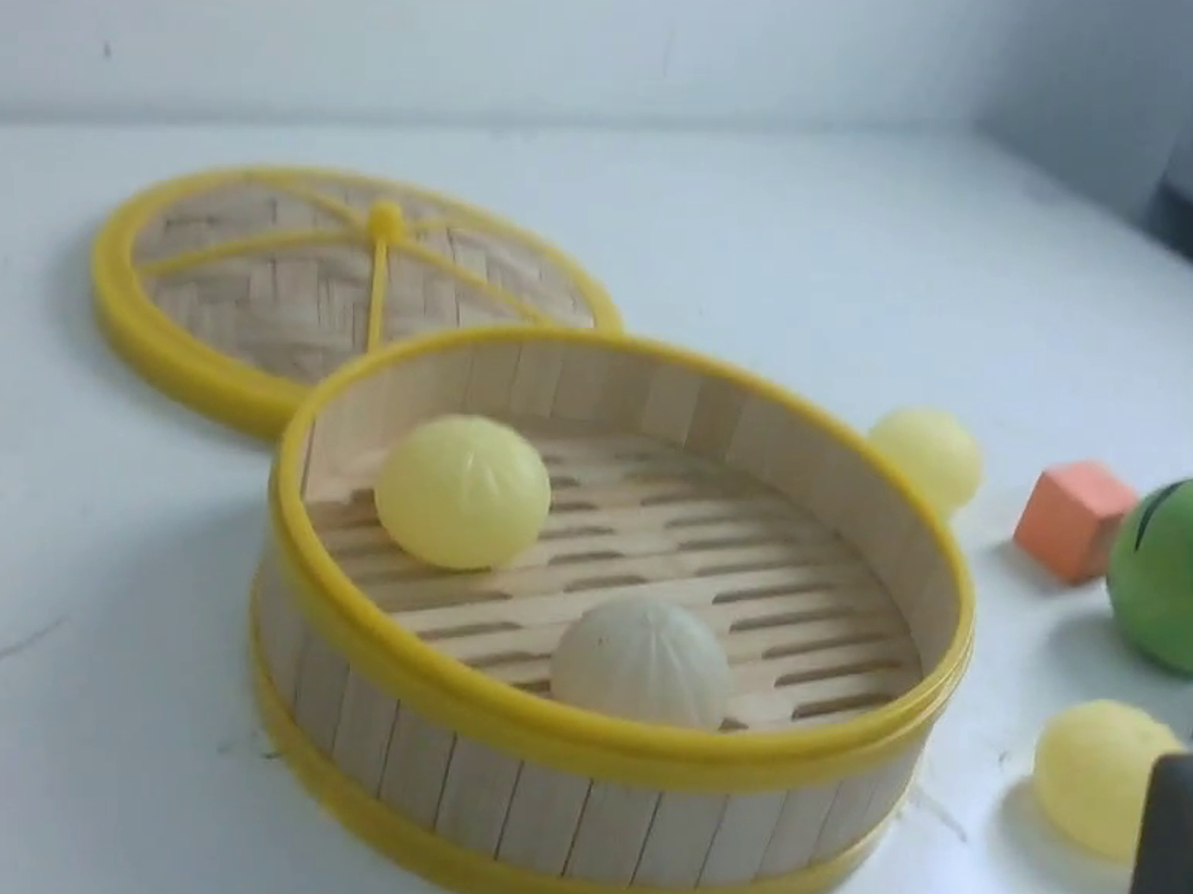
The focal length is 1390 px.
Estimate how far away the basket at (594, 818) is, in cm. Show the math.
Physical span: about 19.1 cm
Opposite edges: (273, 531), (927, 731)
Apparent span = sqrt((927 - 273)^2 + (731 - 531)^2) = 684 px
Distance = focal length * physical span / apparent span = 1390 * 19.1 / 684 = 38.8 cm
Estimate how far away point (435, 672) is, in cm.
35.4
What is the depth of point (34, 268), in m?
0.573
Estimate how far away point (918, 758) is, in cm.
43.5
